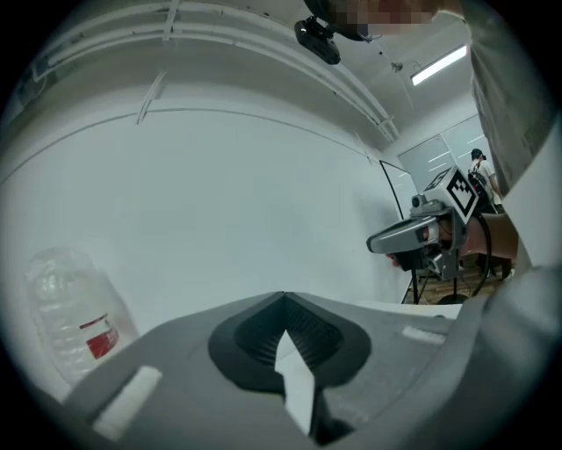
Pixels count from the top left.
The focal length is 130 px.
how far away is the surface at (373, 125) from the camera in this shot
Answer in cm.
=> 167.2 cm
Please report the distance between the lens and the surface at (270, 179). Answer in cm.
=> 67.6 cm
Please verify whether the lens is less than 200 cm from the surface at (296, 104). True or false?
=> True
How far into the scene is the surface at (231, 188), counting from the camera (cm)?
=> 56.0 cm
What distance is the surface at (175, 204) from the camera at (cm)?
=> 42.9 cm
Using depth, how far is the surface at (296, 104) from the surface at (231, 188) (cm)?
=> 128.8 cm
